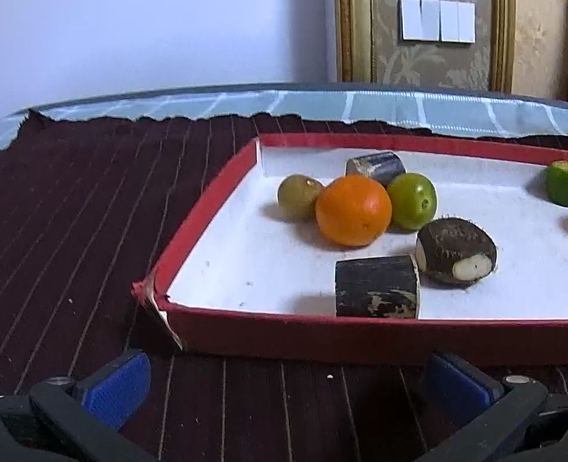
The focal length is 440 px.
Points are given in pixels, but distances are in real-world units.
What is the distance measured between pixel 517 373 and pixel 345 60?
77.0cm

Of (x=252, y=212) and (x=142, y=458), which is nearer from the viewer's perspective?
(x=142, y=458)

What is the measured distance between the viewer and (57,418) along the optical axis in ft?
0.243

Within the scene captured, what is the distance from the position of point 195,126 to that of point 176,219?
8.30 inches

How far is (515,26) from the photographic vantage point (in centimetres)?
85.2

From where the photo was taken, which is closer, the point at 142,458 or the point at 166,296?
the point at 142,458

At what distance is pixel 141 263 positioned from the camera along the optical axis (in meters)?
0.251

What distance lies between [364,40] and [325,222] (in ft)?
2.214

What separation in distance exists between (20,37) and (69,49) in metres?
0.139

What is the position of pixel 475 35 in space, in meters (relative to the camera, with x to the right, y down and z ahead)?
(0.412, -0.428, 0.816)

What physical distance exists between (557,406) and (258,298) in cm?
15.8

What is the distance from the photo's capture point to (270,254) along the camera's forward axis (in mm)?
248

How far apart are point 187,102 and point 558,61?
0.925 meters

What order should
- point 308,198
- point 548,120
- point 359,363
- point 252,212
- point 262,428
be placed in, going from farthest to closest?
point 548,120
point 252,212
point 308,198
point 359,363
point 262,428

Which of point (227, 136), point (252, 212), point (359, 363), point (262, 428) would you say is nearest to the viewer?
point (262, 428)

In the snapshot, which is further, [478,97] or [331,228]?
[478,97]

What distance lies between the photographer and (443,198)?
0.295 m

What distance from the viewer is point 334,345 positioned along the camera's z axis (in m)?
0.166

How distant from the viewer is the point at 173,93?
0.659 m

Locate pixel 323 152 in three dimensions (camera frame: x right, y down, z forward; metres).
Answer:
(0.030, -0.058, 0.321)

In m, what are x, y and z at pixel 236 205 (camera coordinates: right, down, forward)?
(-0.030, -0.016, 0.279)

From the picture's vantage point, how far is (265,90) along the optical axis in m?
0.608

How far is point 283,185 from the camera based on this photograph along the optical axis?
0.273 metres
